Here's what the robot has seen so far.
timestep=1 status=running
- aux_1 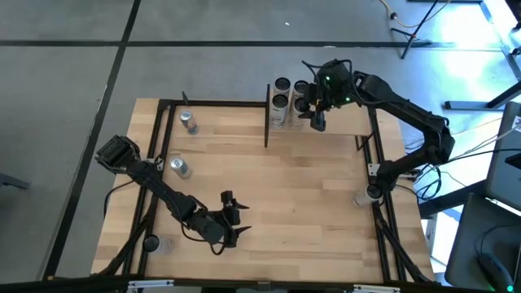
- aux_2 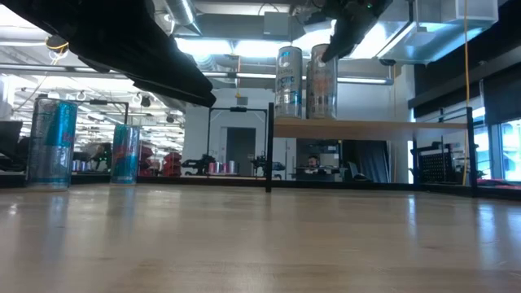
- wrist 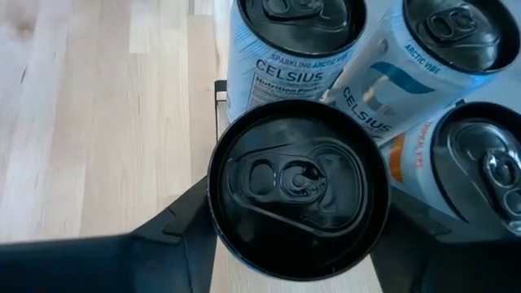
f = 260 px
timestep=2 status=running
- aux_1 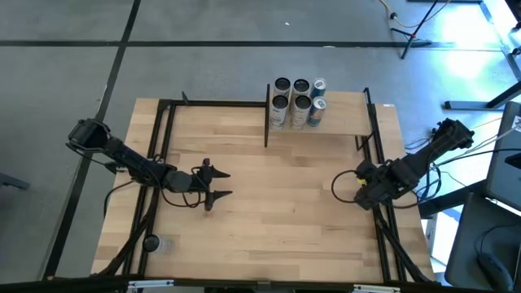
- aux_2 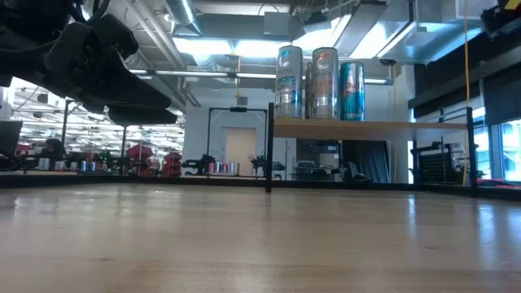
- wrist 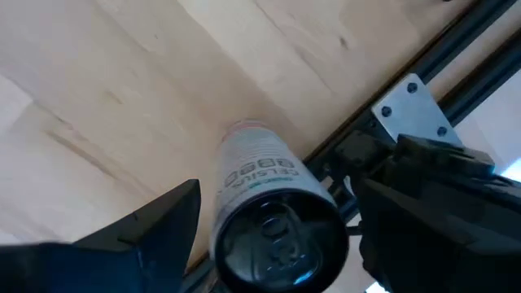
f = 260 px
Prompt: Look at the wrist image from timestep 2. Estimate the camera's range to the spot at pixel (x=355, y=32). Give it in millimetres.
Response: approx. 229 mm

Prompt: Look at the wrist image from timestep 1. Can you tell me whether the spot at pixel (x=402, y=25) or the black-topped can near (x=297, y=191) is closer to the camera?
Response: the black-topped can near (x=297, y=191)

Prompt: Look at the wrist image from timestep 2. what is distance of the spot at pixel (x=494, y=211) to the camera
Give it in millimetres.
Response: approx. 103 mm

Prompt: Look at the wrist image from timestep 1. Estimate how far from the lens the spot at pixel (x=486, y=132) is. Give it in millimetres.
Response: approx. 100 mm

